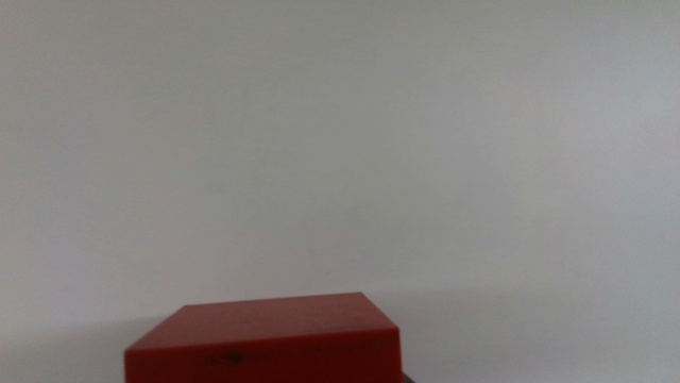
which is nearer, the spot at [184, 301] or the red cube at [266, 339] The red cube at [266, 339].
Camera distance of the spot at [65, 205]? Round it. 17 centimetres.
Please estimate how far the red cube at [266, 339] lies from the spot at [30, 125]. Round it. 12 centimetres.
